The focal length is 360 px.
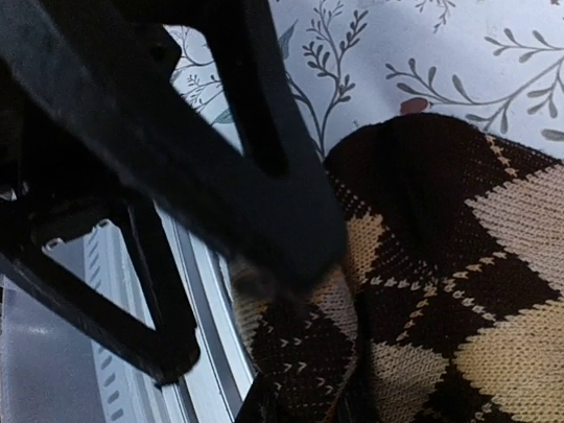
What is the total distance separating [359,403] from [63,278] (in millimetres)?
78

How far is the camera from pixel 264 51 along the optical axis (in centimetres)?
6.3

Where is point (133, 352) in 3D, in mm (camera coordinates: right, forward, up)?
(-38, 79, -35)

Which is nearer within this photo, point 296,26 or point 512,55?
point 512,55

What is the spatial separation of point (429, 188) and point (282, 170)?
0.155ft

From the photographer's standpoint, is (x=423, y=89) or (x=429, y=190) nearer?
(x=429, y=190)

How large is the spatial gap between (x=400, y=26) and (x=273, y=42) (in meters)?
0.093

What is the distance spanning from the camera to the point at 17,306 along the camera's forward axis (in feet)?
1.253

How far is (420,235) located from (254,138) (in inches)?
1.95

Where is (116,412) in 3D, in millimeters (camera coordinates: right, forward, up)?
(-97, 169, -116)

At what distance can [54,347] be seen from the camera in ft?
0.824

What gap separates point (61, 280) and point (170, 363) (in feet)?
0.117

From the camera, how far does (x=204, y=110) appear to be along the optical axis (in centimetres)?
20.0

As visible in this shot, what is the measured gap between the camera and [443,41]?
115mm

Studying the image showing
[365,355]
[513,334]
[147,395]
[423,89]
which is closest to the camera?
[513,334]

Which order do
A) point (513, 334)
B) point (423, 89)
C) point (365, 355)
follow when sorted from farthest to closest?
point (423, 89) → point (365, 355) → point (513, 334)

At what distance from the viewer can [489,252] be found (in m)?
0.073

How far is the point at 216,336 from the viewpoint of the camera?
142 millimetres

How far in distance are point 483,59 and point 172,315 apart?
0.428 ft

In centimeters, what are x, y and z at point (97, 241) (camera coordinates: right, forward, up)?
(-13.5, 23.6, -2.3)

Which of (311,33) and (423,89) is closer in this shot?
(423,89)

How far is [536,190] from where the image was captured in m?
0.072

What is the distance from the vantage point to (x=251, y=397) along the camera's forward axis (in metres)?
0.073
